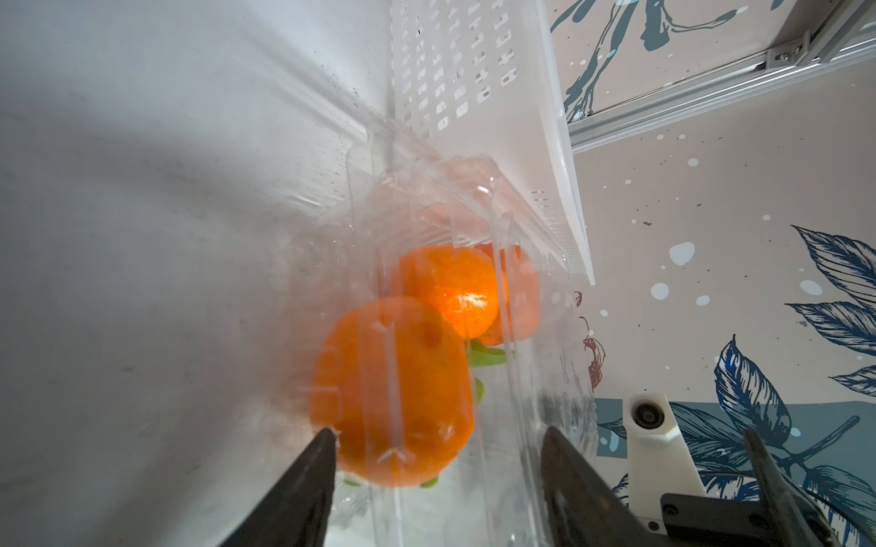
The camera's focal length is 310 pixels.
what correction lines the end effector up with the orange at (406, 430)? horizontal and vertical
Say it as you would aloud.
one centimetre to the left and one centimetre up

